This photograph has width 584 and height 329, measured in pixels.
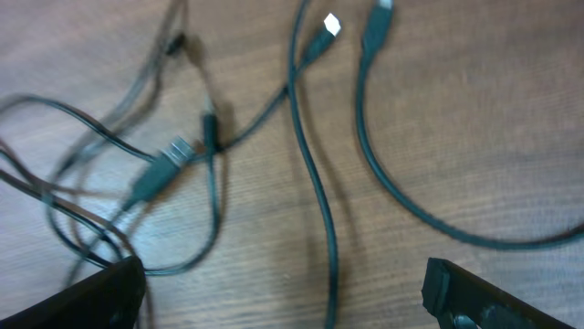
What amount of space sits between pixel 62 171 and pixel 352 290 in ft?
0.616

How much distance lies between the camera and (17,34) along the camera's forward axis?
0.749 ft

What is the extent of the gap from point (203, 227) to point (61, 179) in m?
0.104

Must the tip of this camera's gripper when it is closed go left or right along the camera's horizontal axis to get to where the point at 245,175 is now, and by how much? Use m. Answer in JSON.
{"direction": "left", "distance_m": 0.024}

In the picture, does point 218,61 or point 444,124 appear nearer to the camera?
point 444,124

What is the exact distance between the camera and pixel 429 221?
13.6 centimetres

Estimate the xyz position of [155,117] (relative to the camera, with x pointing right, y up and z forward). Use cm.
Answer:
(-8.3, 2.9, 18.3)

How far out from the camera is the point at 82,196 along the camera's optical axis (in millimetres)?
178

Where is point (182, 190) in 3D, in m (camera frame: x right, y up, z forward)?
(-0.060, -0.015, 0.166)

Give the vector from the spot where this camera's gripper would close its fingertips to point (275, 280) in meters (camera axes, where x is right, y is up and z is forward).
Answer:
(-0.007, -0.022, 0.049)

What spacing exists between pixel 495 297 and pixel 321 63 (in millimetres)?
138

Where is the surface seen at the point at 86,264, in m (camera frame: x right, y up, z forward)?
(-0.115, -0.057, 0.166)

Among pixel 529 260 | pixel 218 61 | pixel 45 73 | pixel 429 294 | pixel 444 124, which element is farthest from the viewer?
pixel 45 73

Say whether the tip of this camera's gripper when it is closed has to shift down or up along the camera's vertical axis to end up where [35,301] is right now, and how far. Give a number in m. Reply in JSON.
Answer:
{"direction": "down", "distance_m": 0.043}

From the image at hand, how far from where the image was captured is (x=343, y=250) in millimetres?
141

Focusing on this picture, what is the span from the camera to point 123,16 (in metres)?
0.211

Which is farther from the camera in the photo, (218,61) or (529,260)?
(218,61)

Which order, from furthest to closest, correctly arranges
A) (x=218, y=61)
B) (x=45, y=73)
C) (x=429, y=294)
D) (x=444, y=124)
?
(x=45, y=73), (x=218, y=61), (x=444, y=124), (x=429, y=294)

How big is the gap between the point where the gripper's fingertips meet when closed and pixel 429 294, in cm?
4.7

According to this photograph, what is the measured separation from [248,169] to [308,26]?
93 millimetres

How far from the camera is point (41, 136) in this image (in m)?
0.197

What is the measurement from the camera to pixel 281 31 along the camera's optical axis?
181 millimetres

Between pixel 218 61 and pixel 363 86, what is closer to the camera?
pixel 363 86

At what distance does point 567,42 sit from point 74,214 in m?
0.282

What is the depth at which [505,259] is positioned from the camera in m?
0.127

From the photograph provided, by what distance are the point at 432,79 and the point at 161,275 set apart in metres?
0.176

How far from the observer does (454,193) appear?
0.138m
